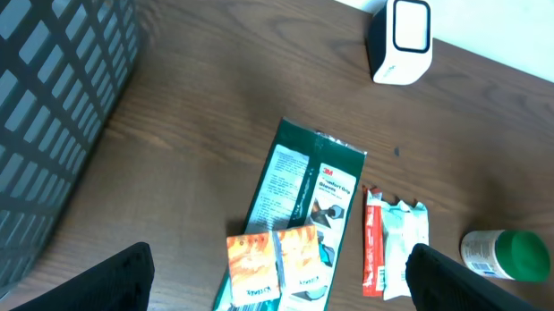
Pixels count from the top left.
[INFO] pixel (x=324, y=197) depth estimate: 40.9 centimetres
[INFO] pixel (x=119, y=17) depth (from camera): 28.3 centimetres
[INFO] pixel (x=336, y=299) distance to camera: 38.2 centimetres
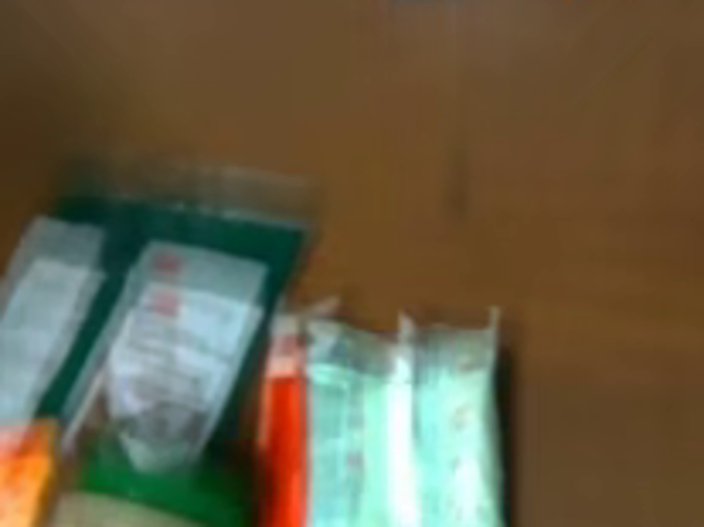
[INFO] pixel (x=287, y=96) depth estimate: 56.2 centimetres
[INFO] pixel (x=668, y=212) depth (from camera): 45.2 centimetres
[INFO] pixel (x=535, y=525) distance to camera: 40.3 centimetres
